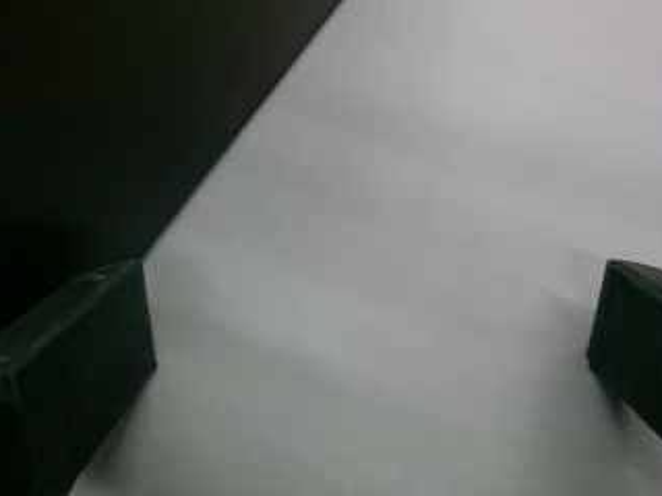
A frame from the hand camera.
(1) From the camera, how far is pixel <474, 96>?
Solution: around 13.0cm
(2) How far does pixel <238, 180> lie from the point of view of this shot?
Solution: around 11.7cm
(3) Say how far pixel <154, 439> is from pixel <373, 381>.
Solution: around 4.5cm
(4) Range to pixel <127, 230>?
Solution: around 9.7cm
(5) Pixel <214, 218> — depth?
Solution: around 11.2cm
